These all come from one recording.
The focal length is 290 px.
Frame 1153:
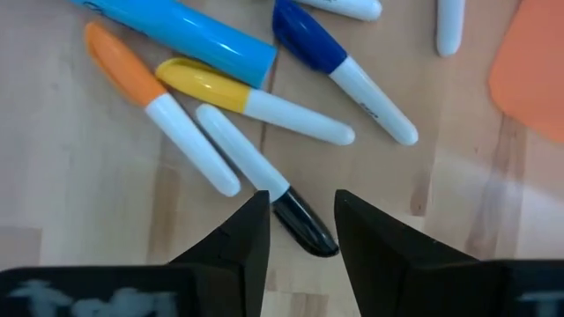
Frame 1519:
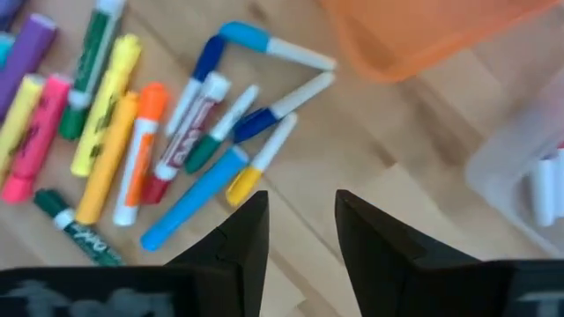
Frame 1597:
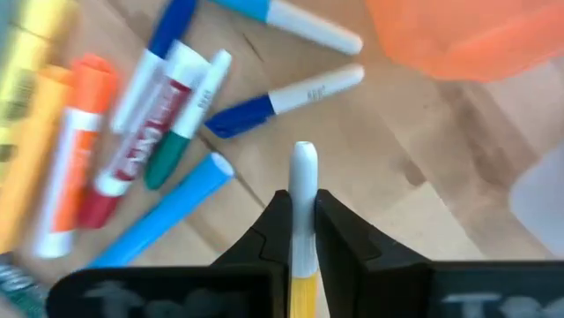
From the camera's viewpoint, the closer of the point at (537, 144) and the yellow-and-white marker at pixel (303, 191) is the yellow-and-white marker at pixel (303, 191).
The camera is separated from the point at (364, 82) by 15.6 centimetres.
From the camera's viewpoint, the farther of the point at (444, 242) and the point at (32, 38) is the point at (444, 242).
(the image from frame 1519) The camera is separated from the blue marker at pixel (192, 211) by 23.2 centimetres.
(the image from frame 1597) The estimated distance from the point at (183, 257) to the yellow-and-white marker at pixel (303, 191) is 11.9 centimetres.
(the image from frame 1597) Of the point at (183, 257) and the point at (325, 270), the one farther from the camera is the point at (183, 257).
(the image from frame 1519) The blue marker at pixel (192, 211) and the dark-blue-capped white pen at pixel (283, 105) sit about 11.2 centimetres from each other.
